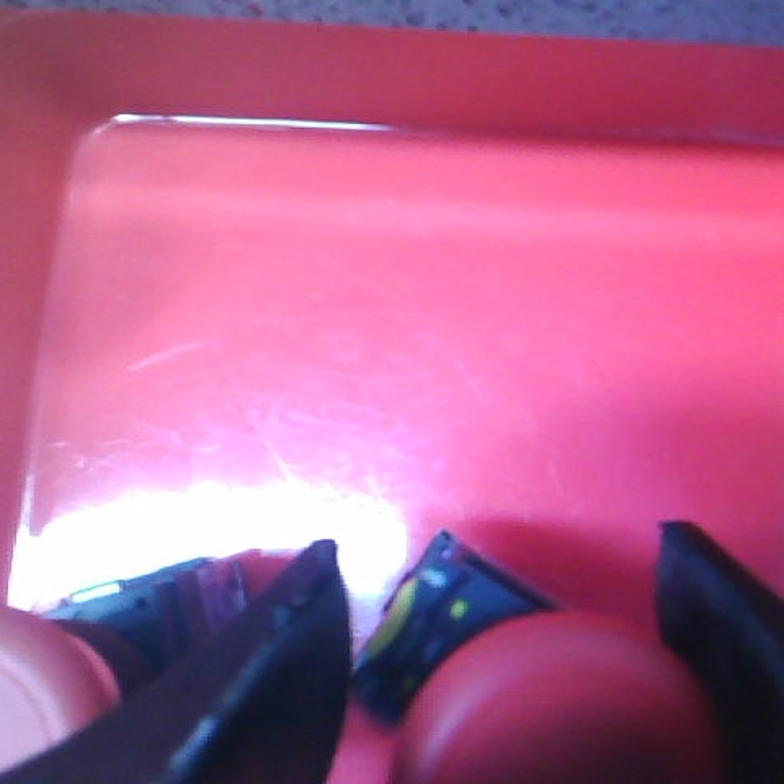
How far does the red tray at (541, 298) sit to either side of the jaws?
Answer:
right: 0.3 inches
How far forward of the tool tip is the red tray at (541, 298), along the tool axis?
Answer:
3.1 inches
